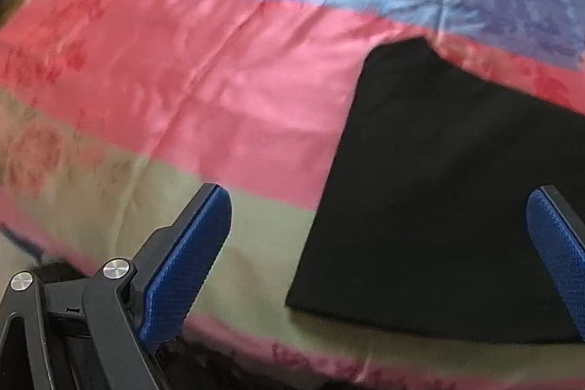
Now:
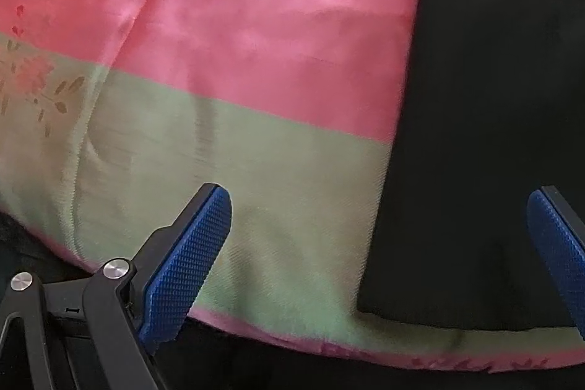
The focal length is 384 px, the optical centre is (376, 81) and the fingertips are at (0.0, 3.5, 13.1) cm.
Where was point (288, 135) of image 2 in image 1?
[259, 204]
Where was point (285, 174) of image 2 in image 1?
[254, 228]
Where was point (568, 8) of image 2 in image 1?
[457, 116]
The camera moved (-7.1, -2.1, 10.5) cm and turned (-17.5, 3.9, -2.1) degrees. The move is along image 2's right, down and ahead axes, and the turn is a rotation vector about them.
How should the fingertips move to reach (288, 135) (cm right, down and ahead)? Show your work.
In image 1: (259, 204)
Lens distortion: too large to triangulate
Estimated depth: about 18.9 cm
Right of the camera = (x - centre x) * depth / focal length = (288 - 376) * 18.9 / 384 = -4.3 cm
Down from the camera = (y - centre y) * depth / focal length = (135 - 81) * 18.9 / 384 = 2.7 cm
From the fingertips = (right, down, depth) - fingertips = (-4.3, 2.7, 18.9) - (0.0, 3.5, 13.1) = (-4.3, -0.8, 5.8) cm
Is that point where the fingertips would close? no
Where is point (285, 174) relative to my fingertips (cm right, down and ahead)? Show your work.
In image 1: (254, 228)
Lens distortion: too large to triangulate
Estimated depth: about 18.1 cm
Right of the camera: about -4.5 cm
Down from the camera: about 4.6 cm
From the fingertips = (right, down, depth) - fingertips = (-4.5, 4.6, 18.1) - (0.0, 3.5, 13.1) = (-4.5, 1.1, 5.0) cm
Is that point where the fingertips would close? no
